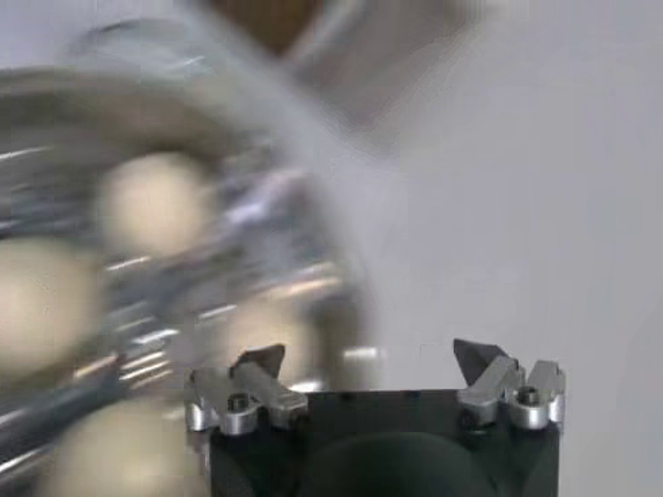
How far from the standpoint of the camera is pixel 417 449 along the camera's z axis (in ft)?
0.433

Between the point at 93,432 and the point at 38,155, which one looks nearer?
the point at 93,432

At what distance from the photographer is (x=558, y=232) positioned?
1.716 ft

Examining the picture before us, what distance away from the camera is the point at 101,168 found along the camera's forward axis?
33.3cm

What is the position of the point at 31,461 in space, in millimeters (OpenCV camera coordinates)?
(-162, 115, 247)

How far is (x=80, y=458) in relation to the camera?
246mm

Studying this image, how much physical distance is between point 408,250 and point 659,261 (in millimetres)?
303

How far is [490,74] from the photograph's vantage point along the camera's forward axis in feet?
2.232

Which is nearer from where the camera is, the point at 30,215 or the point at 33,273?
the point at 33,273

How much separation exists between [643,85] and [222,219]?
0.553 m

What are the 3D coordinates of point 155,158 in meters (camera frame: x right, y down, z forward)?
(-0.130, -0.067, 0.339)

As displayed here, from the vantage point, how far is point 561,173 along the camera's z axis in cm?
54.8

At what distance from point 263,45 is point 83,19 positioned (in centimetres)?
26.8

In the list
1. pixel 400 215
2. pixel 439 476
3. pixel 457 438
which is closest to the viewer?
pixel 439 476

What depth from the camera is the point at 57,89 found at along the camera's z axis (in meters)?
0.275

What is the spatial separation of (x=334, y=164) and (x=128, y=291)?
1.673 feet

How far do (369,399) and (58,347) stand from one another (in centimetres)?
18.7

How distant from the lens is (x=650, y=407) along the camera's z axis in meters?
0.460

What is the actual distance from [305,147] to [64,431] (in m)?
0.560

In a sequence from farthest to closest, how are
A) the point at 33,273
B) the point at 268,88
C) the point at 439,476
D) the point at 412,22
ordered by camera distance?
1. the point at 412,22
2. the point at 268,88
3. the point at 33,273
4. the point at 439,476

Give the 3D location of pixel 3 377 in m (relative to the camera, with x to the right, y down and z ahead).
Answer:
(-0.177, 0.070, 0.248)

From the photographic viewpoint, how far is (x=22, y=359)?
0.245 metres

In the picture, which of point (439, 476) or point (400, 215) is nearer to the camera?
point (439, 476)
